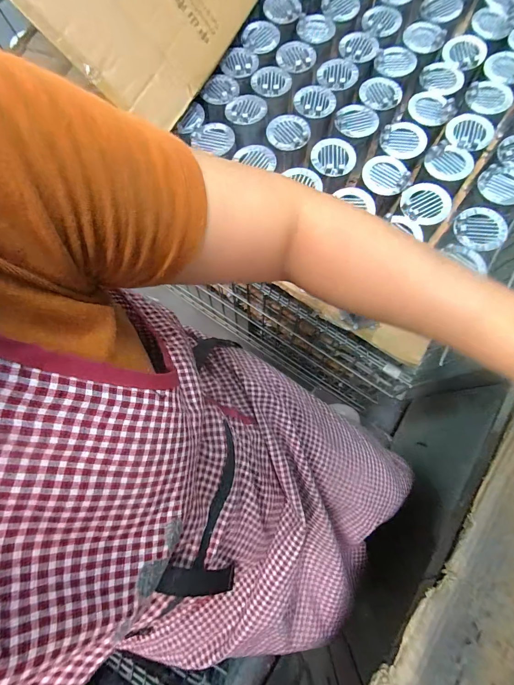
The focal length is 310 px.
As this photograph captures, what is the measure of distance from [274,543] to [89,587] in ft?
0.90

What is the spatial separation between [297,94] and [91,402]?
748mm

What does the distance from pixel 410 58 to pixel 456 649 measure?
3.112 ft

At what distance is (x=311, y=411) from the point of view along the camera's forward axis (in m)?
0.45

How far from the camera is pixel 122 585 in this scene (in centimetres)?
17.9

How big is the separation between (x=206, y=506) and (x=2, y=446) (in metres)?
0.23

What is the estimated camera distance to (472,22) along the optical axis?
2.179ft

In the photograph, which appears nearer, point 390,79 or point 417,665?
point 417,665

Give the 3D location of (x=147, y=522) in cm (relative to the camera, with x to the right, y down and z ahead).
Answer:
(-6.9, 11.3, 19.6)

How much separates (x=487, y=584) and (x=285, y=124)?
2.467 ft

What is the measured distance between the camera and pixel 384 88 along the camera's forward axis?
2.106 feet

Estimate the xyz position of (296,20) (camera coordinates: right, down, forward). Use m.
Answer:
(0.088, -0.715, 0.692)

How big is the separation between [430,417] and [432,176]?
52.4cm

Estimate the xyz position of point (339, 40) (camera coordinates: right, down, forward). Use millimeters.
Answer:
(180, -660, 680)

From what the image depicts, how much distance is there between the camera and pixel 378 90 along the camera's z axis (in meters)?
0.64

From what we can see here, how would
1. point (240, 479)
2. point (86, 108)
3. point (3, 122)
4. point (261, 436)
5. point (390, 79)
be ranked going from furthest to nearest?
point (390, 79), point (261, 436), point (240, 479), point (86, 108), point (3, 122)

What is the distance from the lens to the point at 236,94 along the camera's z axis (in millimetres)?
658

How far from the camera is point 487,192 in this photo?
1.810 feet

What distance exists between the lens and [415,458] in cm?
73.1

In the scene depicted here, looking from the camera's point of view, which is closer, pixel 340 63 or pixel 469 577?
pixel 469 577

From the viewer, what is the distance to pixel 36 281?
0.14m

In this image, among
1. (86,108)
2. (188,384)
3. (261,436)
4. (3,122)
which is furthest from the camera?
(261,436)

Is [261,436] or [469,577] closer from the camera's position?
[469,577]
